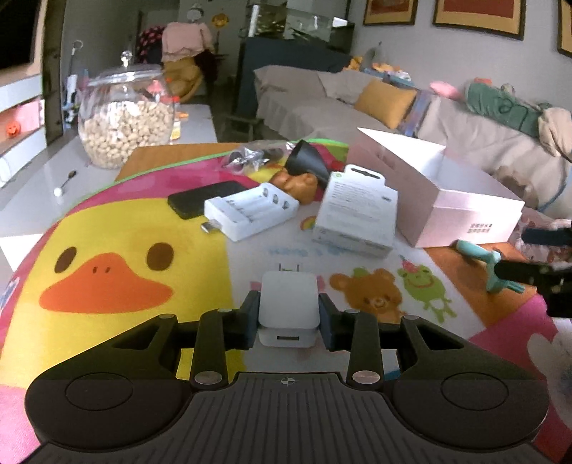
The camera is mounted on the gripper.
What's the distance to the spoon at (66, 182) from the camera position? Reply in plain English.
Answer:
The depth is 490 millimeters.
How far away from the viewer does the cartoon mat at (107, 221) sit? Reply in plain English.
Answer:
It's about 209 millimeters away.
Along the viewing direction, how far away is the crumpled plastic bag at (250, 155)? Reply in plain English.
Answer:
Roughly 309 millimeters from the viewpoint.
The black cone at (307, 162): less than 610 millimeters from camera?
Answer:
yes
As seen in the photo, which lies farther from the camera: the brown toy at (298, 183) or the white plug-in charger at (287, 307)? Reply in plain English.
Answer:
Looks like the brown toy.
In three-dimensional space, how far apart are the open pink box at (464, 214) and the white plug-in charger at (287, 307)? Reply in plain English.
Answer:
Roughly 224 millimeters.
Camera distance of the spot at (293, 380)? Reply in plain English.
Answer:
60 millimeters, roughly.
